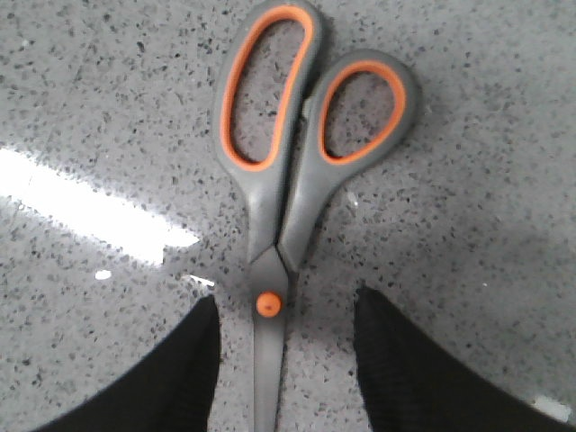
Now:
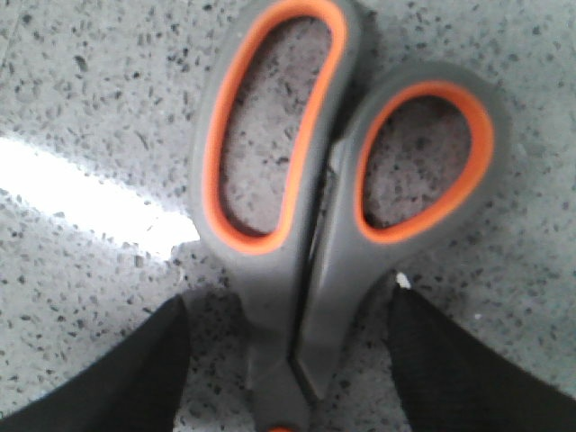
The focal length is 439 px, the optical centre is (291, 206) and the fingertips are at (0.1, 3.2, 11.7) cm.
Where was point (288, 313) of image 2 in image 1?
[275, 211]
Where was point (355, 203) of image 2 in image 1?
[319, 138]
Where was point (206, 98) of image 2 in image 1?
[223, 71]
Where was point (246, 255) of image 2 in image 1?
[247, 171]
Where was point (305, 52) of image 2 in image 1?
[288, 43]
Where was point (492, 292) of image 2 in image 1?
[411, 205]
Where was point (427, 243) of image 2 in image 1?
[364, 165]
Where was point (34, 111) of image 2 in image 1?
[108, 77]
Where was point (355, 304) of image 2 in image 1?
[319, 207]
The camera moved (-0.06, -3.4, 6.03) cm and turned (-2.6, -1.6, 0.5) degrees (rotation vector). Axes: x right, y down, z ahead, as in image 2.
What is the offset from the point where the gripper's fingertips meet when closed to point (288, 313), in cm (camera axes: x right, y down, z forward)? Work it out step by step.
Match in image 1: (275, 211)
Lens distortion: small
With the camera's turn undone = (275, 211) rotated by (2.6, 1.6, -0.5) degrees = (287, 191)
Disparity in y = 191 - 313 = -122 px
Pixels from centre = 191 - 206 = -15 px
Depth = (focal length × move down - pixels from centre × move ahead) / disparity = (439 × (-3.4) - (-15) × 6.03) / (-122) = (-1492.6 - (-90.45)) / (-122) = -1402.15 / (-122) = 11.5 cm
Right of the camera = (x - centre x) × depth / focal length = (288 - 291) × 11.5 / 439 = -0.1 cm
Down from the camera = (y - centre y) × depth / focal length = (313 - 206) × 11.5 / 439 = 2.8 cm
Offset = (right, down, depth) - fingertips = (-0.1, 2.8, 11.5) - (0.1, 3.2, 11.7) = (-0.2, -0.4, -0.2) cm
If I closed now, would that point be between the fingertips? yes
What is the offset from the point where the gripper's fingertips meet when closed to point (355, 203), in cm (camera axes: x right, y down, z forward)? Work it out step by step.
Match in image 1: (319, 138)
Lens distortion: small
With the camera's turn undone = (319, 138) rotated by (2.6, 1.6, -0.5) degrees = (331, 117)
Disparity in y = 117 - 203 = -86 px
Pixels from centre = 117 - 206 = -89 px
Depth = (focal length × move down - pixels from centre × move ahead) / disparity = (439 × (-3.4) - (-89) × 6.03) / (-86) = (-1492.6 - (-536.67)) / (-86) = -955.93 / (-86) = 11.1 cm
Right of the camera = (x - centre x) × depth / focal length = (355 - 291) × 11.1 / 439 = 1.6 cm
Down from the camera = (y - centre y) × depth / focal length = (203 - 206) × 11.1 / 439 = -0.1 cm
Offset = (right, down, depth) - fingertips = (1.6, -0.1, 11.1) - (0.1, 3.2, 11.7) = (1.5, -3.3, -0.6) cm
If I closed now, would that point be between the fingertips? no
